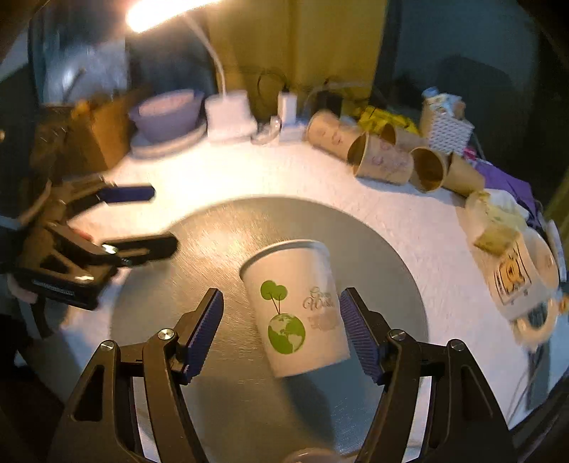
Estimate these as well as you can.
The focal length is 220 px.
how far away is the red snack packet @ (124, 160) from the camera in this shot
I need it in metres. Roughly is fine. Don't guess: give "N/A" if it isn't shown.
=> N/A
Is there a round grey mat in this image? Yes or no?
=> yes
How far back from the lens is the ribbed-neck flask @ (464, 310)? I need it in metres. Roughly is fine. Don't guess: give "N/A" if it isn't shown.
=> N/A
